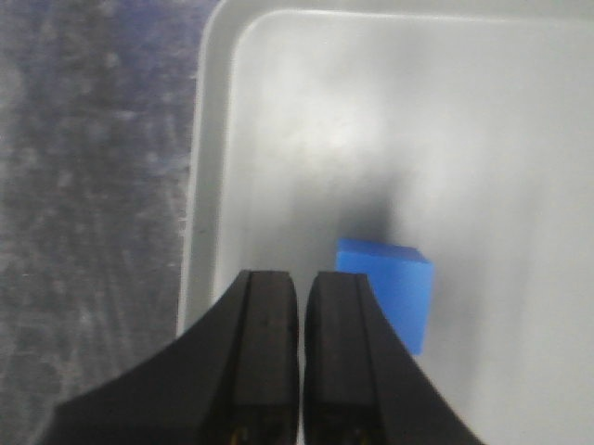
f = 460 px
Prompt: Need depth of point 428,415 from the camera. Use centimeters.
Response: 7 cm from the camera.

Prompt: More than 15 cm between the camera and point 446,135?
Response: Yes.

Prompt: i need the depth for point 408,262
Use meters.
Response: Roughly 0.17 m.

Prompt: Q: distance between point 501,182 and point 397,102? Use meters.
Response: They're about 0.06 m apart.

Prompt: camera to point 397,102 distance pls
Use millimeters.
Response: It's about 197 mm away.

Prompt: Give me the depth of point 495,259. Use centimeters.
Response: I'd estimate 20 cm.

